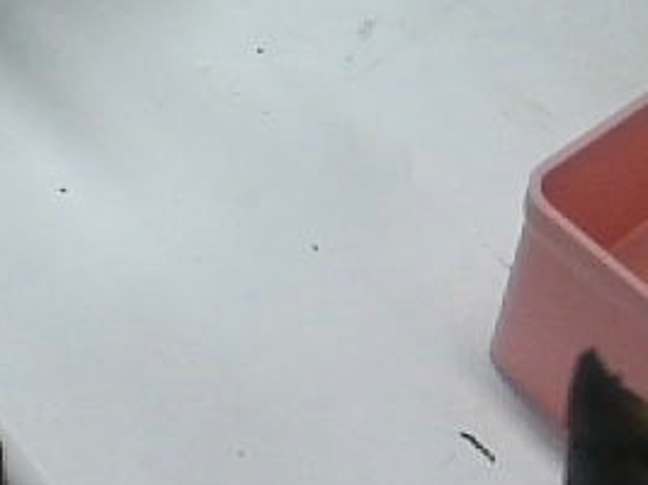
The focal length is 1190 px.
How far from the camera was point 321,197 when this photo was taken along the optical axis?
1.680ft

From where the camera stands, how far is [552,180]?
1.346ft

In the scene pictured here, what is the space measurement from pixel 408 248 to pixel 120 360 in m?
0.131

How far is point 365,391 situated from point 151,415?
0.082 m

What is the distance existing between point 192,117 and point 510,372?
17.8 cm

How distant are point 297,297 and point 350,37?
153 millimetres

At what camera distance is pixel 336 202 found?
0.513 m

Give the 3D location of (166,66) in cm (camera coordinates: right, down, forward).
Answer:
(-7.3, -8.1, 54.3)

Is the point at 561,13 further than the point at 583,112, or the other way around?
the point at 561,13

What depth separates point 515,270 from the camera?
426mm

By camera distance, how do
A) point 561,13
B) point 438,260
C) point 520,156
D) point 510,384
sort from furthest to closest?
point 561,13
point 520,156
point 438,260
point 510,384

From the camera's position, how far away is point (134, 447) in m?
0.433

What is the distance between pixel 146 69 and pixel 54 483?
0.667ft

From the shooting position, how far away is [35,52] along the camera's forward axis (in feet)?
1.758

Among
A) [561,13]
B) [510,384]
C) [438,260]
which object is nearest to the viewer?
[510,384]

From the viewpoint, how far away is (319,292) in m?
0.484

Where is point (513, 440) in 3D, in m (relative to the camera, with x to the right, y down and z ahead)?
(0.070, 0.073, 0.459)

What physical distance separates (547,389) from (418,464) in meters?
0.055

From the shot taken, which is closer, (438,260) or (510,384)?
(510,384)

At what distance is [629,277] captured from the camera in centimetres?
37.7

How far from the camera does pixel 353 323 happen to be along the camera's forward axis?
47.8 centimetres

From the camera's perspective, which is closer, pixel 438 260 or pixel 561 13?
pixel 438 260

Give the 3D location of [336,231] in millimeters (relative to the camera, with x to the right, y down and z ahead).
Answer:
(5, -5, 503)
